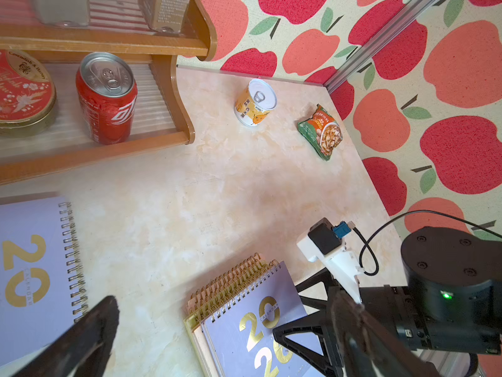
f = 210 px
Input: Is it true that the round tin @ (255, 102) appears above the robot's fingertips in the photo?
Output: Yep
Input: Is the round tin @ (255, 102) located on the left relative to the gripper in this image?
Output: Nope
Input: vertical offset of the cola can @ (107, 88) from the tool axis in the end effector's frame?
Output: 7.2 cm up
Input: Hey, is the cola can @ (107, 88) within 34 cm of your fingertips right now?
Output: Yep
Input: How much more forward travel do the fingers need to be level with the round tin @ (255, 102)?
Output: Approx. 39.3 cm
